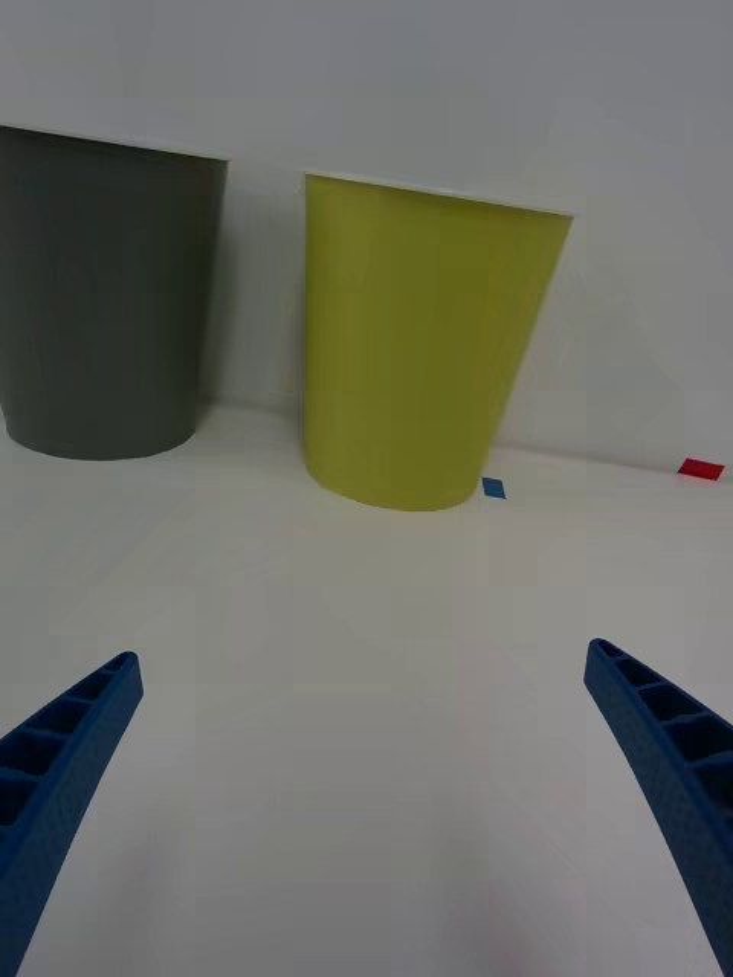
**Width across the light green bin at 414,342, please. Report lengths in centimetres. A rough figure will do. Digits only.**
16

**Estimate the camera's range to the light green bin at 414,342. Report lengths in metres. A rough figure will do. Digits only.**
0.40

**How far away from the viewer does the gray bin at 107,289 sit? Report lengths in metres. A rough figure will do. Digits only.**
0.41

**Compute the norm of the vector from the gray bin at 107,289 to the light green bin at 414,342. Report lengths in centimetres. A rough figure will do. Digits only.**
22

